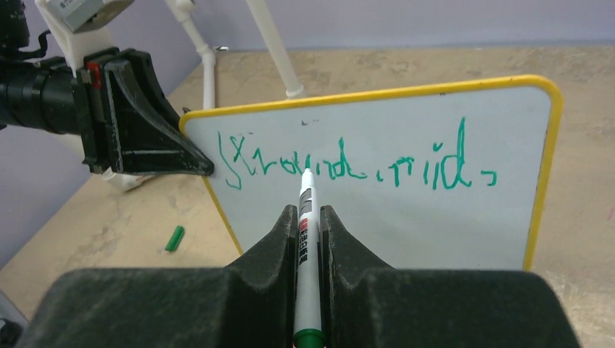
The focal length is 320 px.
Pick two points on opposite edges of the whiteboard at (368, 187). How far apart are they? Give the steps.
Real size ≈ 29.9 cm
Edges: (216, 204), (549, 169)
Size in the image = √((549 − 216)² + (204 − 169)²) = 335 px
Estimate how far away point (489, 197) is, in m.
0.236
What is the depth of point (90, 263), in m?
0.526
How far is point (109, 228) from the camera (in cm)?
56.6
